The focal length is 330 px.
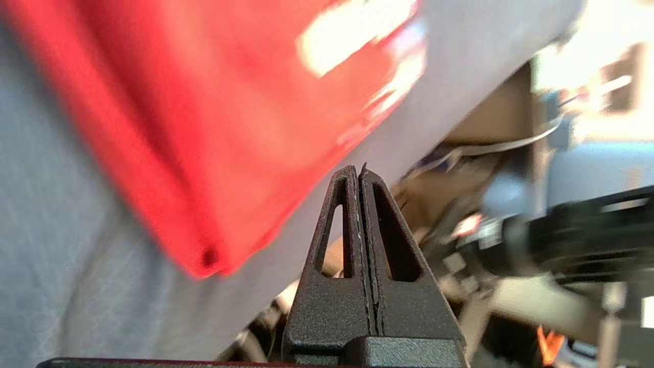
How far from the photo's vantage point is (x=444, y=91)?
356mm

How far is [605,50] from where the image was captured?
959 mm

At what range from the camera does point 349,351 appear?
0.217 ft

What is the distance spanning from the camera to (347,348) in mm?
67

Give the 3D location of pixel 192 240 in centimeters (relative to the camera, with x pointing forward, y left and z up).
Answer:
(17.0, 6.9, -2.7)

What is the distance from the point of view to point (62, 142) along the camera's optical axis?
13.4 centimetres

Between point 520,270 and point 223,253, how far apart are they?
0.371 metres

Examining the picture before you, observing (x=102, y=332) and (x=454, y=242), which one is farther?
(x=454, y=242)

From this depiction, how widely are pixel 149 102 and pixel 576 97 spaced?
1.219 meters

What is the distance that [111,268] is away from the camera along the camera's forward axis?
151mm

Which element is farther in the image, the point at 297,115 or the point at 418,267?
the point at 297,115

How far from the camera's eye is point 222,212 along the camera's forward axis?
17.0 centimetres

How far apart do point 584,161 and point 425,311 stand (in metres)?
1.373

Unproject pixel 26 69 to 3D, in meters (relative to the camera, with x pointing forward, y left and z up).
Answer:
(0.117, 0.106, 0.041)

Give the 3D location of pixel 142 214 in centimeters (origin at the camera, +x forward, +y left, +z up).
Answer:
(15.5, 8.6, -1.3)

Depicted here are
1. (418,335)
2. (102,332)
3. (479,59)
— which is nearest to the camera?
(418,335)

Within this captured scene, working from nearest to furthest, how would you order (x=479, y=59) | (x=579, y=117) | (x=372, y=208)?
(x=372, y=208), (x=479, y=59), (x=579, y=117)

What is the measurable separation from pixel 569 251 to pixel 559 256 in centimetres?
1.2

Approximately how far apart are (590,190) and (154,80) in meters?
1.377

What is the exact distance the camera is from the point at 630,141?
1085 millimetres

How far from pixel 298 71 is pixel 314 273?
12.9 cm

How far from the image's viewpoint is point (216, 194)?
163 millimetres

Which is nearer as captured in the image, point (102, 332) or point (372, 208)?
point (372, 208)
